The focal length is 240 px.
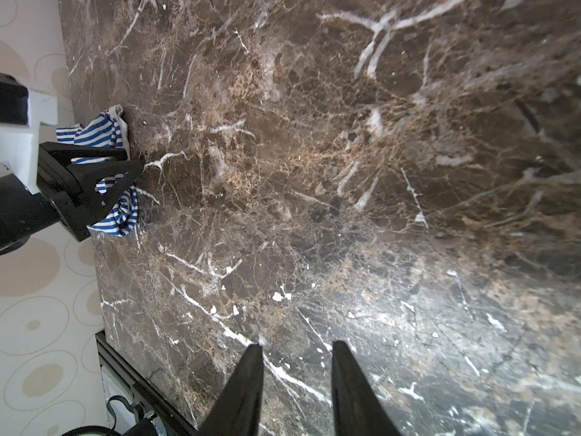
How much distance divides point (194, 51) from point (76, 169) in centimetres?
16.9

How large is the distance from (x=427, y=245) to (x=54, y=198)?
12.59 inches

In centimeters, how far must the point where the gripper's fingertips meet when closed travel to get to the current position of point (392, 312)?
8.4

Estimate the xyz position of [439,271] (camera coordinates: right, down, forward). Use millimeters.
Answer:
(83, 28, 134)

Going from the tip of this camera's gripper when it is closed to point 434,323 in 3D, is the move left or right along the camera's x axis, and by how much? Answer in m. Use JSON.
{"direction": "right", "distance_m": 0.080}

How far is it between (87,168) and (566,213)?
37.9cm

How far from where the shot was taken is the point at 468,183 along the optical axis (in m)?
0.121

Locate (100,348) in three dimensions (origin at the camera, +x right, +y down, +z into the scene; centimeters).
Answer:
(-43.1, 27.5, 56.7)

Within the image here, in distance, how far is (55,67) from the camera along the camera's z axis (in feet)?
1.626

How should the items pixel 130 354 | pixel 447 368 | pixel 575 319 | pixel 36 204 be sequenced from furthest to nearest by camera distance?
pixel 130 354 → pixel 36 204 → pixel 447 368 → pixel 575 319

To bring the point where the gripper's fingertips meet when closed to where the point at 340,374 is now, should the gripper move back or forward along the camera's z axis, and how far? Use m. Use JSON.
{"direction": "back", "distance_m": 0.018}

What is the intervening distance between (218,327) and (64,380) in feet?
1.753

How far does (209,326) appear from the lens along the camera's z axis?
0.283 metres

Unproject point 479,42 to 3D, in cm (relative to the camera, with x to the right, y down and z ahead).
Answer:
(8.9, -7.7, 11.1)

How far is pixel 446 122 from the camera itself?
123 mm

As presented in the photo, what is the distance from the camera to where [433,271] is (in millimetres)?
136

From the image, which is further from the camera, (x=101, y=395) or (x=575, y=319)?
(x=101, y=395)

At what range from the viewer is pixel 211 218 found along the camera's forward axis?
0.254 metres

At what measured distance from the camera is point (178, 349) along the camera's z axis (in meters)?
0.337

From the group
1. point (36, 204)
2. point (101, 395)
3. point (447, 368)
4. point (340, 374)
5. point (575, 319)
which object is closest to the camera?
point (340, 374)

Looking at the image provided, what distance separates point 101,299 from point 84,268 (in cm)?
8.8

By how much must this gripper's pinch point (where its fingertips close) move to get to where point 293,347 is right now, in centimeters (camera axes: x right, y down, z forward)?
(0.0, 5.3, 11.3)

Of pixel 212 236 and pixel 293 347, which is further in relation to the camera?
pixel 212 236

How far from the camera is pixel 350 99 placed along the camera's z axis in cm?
15.2

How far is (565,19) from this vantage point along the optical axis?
9.5 centimetres

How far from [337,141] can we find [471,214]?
8.5cm

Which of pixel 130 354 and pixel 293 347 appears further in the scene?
pixel 130 354
